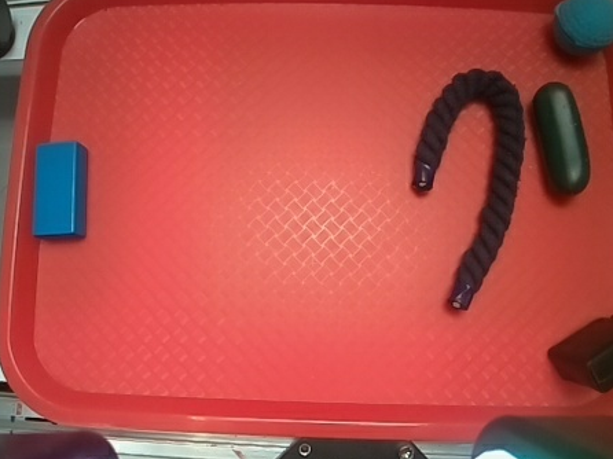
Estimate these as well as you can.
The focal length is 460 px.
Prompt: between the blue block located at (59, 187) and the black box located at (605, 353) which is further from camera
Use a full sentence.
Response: From the camera's viewpoint, the farther of the blue block located at (59, 187) and the black box located at (605, 353) is the blue block.

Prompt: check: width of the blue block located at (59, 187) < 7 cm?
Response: yep

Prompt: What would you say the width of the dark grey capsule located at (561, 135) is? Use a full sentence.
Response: The width across the dark grey capsule located at (561, 135) works out to 2.9 cm.

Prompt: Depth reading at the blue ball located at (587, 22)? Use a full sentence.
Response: Relative to the camera, the blue ball located at (587, 22) sits at a depth of 27.5 cm.

